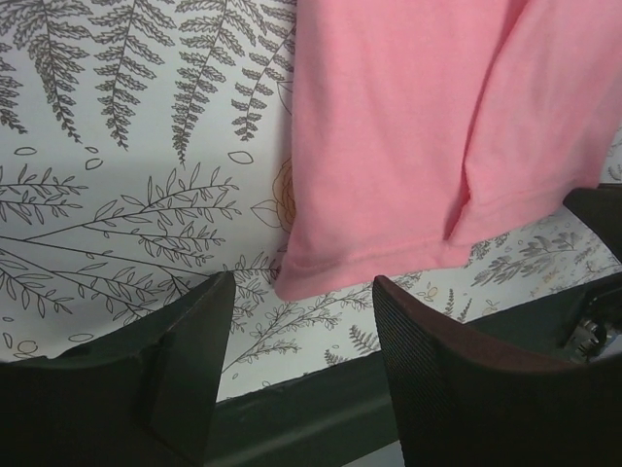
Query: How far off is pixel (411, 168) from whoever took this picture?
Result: 16.6 centimeters
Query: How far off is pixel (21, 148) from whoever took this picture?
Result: 10.4 centimeters
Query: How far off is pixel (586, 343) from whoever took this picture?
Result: 37.9 centimeters
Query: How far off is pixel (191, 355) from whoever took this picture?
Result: 9.6 centimeters
